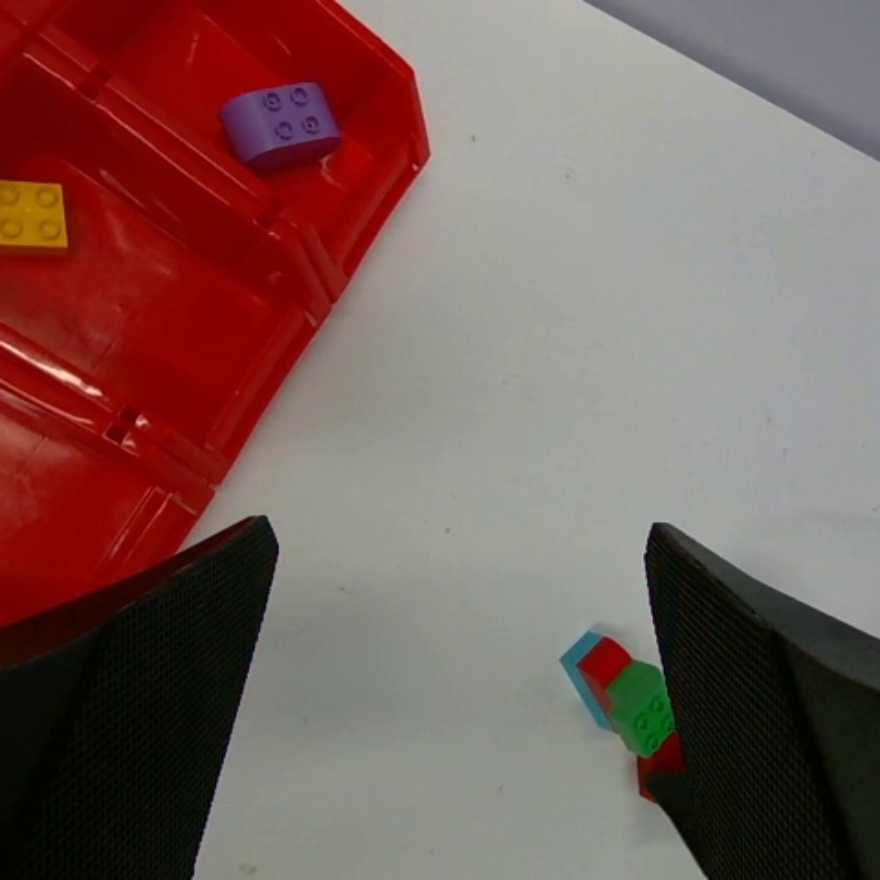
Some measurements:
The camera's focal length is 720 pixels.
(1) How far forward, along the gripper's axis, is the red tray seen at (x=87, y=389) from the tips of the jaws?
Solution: Roughly 12.5cm
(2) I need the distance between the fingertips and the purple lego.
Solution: Roughly 31.7cm
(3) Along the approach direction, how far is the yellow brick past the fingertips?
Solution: Roughly 22.0cm
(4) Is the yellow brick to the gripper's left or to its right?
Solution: Left
